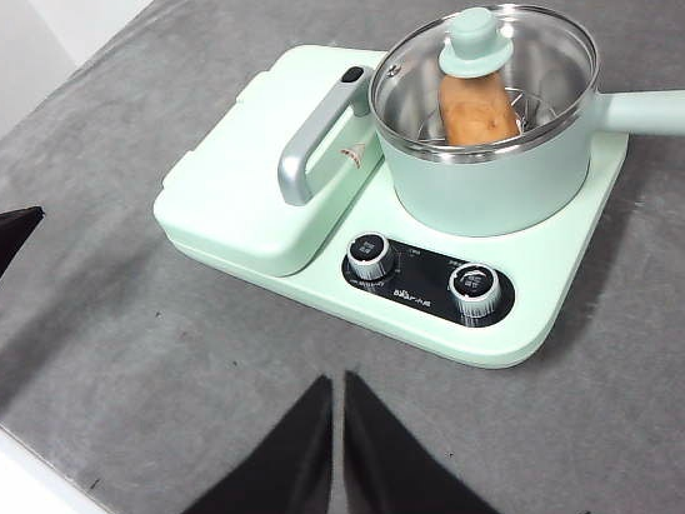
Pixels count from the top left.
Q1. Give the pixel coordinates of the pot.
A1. column 495, row 173

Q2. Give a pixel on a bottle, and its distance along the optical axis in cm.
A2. I can't answer that: there isn't a bottle in the photo.

